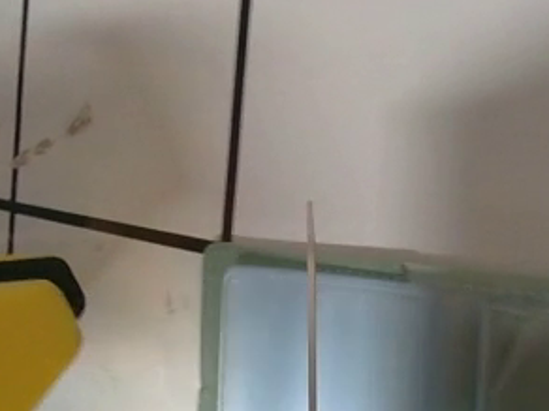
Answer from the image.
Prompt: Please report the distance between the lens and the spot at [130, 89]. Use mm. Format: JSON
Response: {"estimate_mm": 211}

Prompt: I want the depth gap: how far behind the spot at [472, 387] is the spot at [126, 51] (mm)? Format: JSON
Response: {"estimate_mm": 69}

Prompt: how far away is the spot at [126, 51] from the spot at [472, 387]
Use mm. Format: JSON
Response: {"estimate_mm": 133}

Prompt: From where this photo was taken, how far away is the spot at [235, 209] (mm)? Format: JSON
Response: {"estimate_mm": 185}

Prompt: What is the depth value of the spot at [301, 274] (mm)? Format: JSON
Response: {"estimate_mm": 171}

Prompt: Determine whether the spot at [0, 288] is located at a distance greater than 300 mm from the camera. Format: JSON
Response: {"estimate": false}

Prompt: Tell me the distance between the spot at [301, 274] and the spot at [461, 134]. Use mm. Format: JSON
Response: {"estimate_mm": 50}

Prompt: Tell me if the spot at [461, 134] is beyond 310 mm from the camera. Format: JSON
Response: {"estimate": false}

